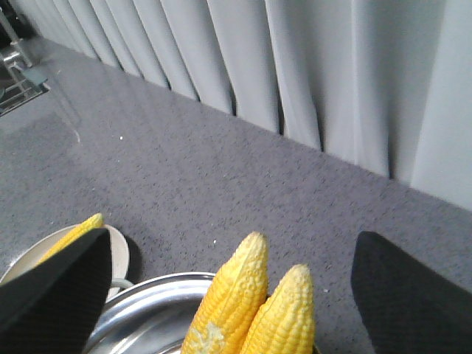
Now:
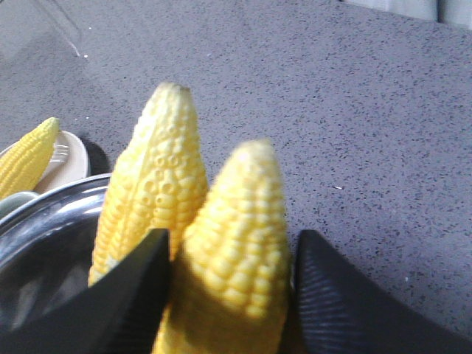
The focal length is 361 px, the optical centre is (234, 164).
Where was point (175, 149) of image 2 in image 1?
[256, 266]
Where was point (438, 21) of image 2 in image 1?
[390, 177]
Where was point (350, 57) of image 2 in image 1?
[331, 194]
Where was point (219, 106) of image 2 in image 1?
[233, 217]
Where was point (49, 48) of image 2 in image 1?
[84, 148]
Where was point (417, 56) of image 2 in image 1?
[377, 200]
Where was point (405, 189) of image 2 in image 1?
hidden
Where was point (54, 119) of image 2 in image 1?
[100, 215]
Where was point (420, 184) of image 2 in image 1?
hidden
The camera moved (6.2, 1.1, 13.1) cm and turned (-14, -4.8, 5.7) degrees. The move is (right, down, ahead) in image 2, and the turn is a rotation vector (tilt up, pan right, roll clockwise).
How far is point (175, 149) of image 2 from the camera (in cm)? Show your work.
In image 1: (256, 266)
Lens distortion: small
With the camera's turn undone = (256, 266) rotated by (14, 4.8, -5.7) degrees = (291, 172)
Shift in x = 291 - 175 = 116 px
Pixels from centre = 291 - 234 = 57 px
Depth = (focal length * move right - pixels from centre * move ahead) / shift = (361 * 6.2 - 57 * 13.1) / 116 = (2238.2 - 746.7) / 116 = 1491.5 / 116 = 12.9 cm
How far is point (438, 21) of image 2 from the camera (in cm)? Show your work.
In image 1: (390, 177)
Lens distortion: small
With the camera's turn undone = (390, 177) rotated by (14, 4.8, -5.7) degrees = (428, 68)
Shift in y = 68 - 21 = 47 px
Pixels from centre = 68 - 164 = -96 px
Depth = (focal length * move down - pixels from centre * move ahead) / shift = (361 * 1.1 - (-96) * 13.1) / 47 = (397.1 - (-1257.6)) / 47 = 1654.7 / 47 = 35.2 cm
